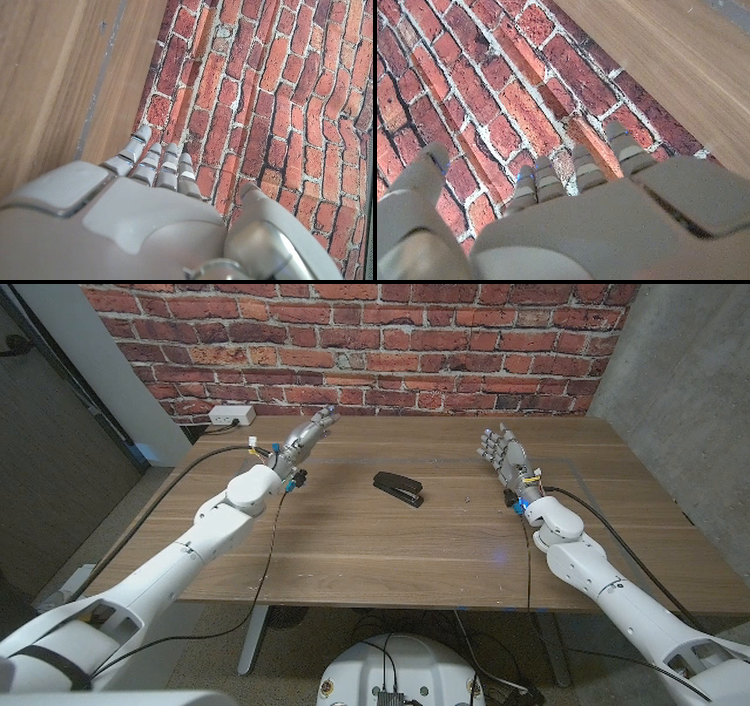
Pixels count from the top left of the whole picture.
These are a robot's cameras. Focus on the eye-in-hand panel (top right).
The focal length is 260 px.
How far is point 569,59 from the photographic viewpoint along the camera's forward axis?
54.1 cm

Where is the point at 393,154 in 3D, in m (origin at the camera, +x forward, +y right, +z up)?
(0.568, -0.420, -0.032)

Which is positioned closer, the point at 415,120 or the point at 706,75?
the point at 706,75

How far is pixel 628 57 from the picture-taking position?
45.6cm

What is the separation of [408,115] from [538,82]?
0.344 metres

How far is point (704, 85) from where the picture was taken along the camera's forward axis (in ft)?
1.122

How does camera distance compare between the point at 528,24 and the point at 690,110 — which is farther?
the point at 528,24

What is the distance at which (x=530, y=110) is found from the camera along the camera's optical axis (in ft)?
1.782

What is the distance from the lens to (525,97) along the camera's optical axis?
55.0 cm

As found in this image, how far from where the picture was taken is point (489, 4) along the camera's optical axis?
23.63 inches

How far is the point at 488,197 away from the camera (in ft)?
1.787

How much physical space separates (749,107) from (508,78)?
418 mm

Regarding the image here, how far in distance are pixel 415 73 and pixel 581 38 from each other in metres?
0.440

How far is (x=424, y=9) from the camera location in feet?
2.145

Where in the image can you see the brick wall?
(442, 92)

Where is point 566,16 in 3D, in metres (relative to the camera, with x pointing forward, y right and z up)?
(0.546, 0.002, 0.240)

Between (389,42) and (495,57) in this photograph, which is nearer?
(495,57)

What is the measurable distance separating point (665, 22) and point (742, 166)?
230 millimetres
